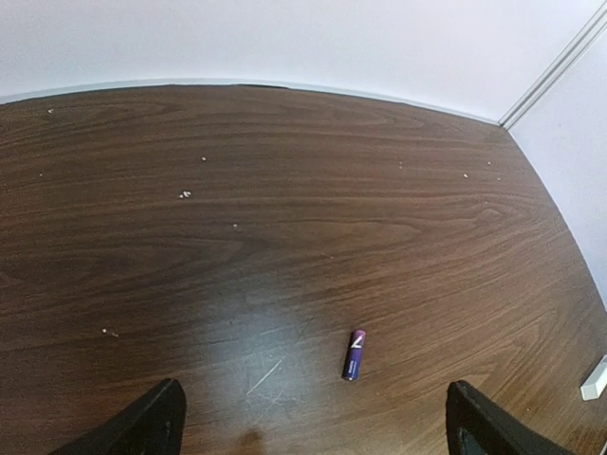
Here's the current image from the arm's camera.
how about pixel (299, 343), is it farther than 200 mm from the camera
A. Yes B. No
A
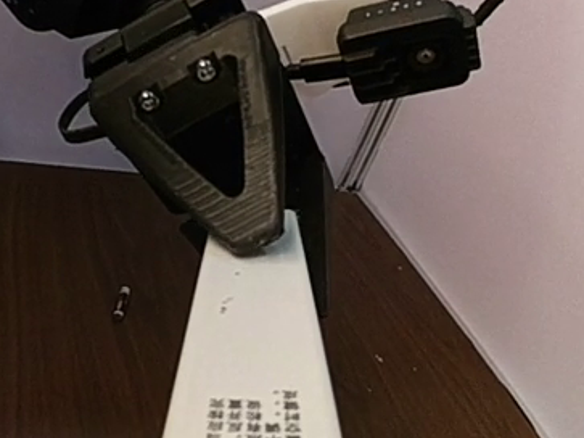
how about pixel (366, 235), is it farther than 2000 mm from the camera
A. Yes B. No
B
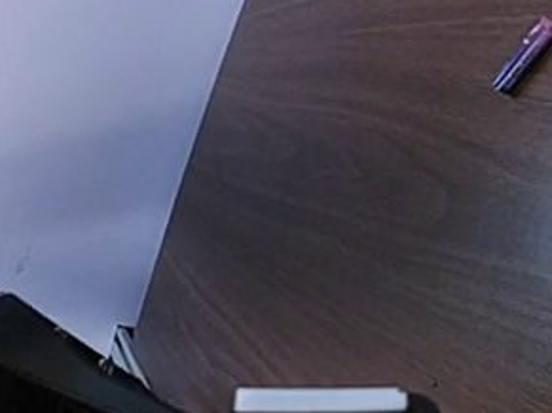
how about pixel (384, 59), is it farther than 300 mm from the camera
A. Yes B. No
A
